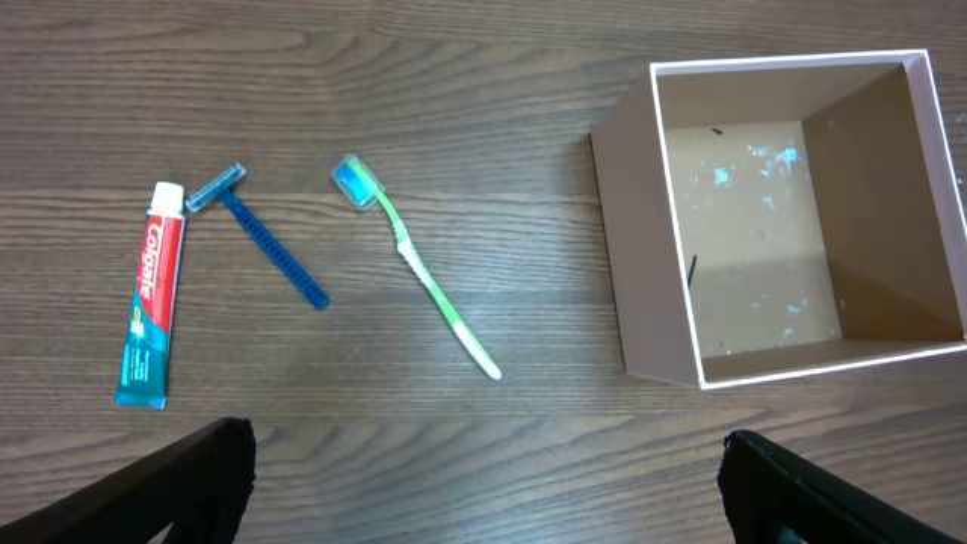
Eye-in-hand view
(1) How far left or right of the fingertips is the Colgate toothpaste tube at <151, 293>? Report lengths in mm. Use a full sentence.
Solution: With respect to the gripper tips, the lateral displacement of the Colgate toothpaste tube at <151, 293> is 212mm left.
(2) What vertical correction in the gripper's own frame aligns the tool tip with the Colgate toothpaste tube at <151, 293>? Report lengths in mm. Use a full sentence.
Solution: The up/down move of the end effector in its own frame that lines it up with the Colgate toothpaste tube at <151, 293> is 76mm down.
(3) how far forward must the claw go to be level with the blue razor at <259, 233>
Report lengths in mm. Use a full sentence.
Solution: The remaining forward travel before the fingers are even with the blue razor at <259, 233> is 239mm.
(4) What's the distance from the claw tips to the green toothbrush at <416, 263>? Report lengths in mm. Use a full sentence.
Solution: The green toothbrush at <416, 263> lies roughly 254mm from the fingertips.
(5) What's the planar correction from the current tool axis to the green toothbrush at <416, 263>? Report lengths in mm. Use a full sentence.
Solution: The sideways and vertical offset from the gripper's axis to the green toothbrush at <416, 263> is 48mm left and 72mm down.
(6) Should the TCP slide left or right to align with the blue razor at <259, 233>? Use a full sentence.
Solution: Measured against the claw, the blue razor at <259, 233> lies left.
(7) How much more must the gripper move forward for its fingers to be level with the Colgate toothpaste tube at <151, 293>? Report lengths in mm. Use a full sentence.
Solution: In the gripper's forward direction, the gap from the tips to the Colgate toothpaste tube at <151, 293> measures 201mm.
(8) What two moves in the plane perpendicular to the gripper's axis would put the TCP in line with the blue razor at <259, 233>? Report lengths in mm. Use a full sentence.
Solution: Aligning the claw with the blue razor at <259, 233> in gripper coordinates takes 153mm left and 50mm down.
